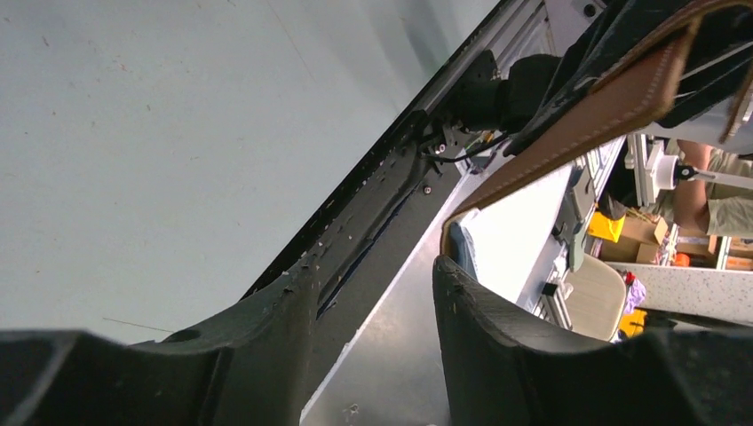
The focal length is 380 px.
[request] what is distance of the leather at 582,130 to the camera
Answer in a sentence.
[reply] Measured from the camera, the leather at 582,130 is 4.0 inches away.
[request] Is the leather at 582,130 found on the right side of the jaws from the camera's view?
[reply] Yes.
